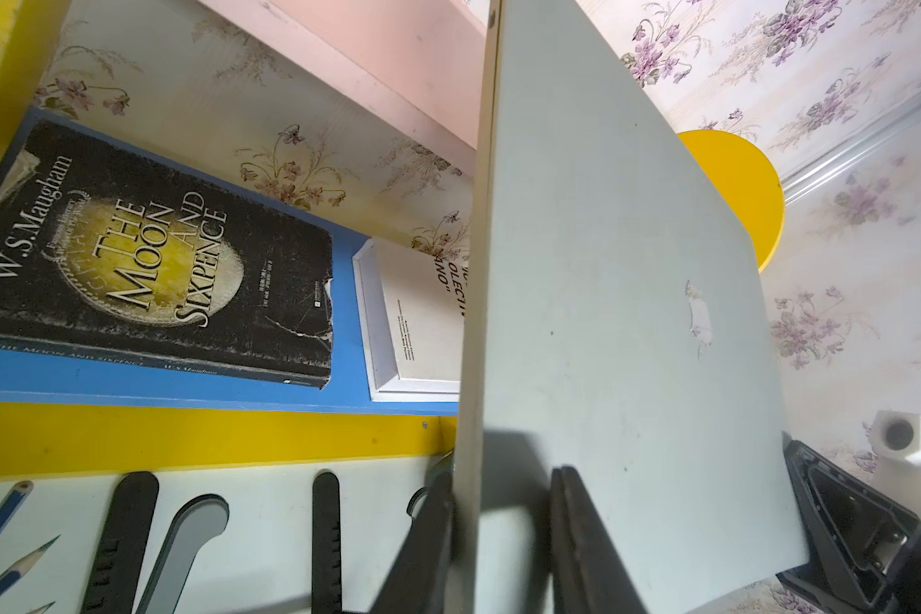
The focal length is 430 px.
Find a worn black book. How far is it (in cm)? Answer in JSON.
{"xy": [116, 258], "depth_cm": 28.4}
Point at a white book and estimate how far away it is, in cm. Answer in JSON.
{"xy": [408, 285], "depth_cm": 45.9}
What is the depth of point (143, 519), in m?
0.35
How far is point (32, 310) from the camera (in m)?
0.24
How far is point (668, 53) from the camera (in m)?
0.51
